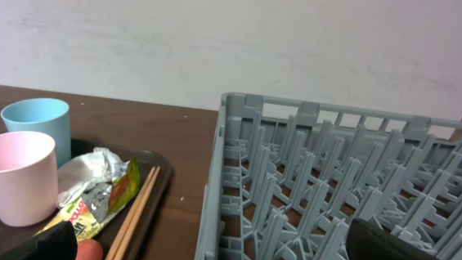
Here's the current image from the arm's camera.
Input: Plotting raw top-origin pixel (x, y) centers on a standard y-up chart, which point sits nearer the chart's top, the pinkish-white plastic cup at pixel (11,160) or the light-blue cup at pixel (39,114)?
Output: the pinkish-white plastic cup
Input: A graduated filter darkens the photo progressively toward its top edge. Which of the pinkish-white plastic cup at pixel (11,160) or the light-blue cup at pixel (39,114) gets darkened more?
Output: the light-blue cup
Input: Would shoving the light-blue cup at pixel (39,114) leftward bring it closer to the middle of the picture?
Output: no
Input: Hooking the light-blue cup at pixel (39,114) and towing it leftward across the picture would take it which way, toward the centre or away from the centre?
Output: away from the centre
